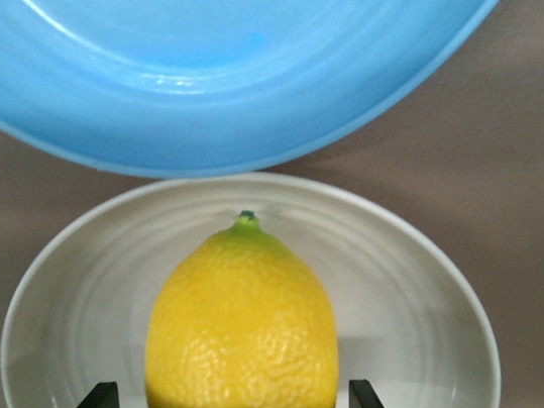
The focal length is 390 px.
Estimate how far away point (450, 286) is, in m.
0.136
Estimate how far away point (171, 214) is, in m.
0.138
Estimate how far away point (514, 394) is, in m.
0.176
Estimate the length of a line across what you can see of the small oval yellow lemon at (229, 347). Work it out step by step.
True size ≈ 6.2 cm
Opposite edges: (145, 347), (337, 347)
Size in the image = 337 - 145 = 192 px
